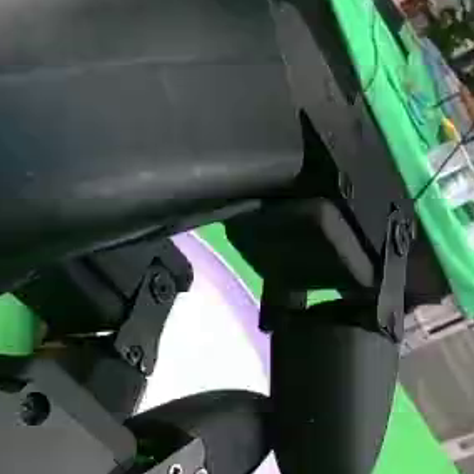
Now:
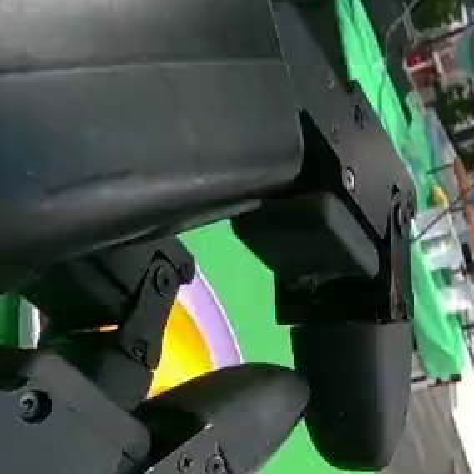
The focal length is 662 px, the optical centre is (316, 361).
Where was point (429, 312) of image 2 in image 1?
[457, 253]
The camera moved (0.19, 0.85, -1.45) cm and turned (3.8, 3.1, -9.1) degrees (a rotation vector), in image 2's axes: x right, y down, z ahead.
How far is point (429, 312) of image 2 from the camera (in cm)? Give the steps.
Same point in image 1: (457, 253)
Lens distortion: small
Without the rotation = (457, 253) rotated by (-3.8, -3.1, 9.1) degrees = (431, 319)
Parallax in y = 319 - 312 = 7 px, too small to triangulate
Estimated depth ≈ 117.0 cm
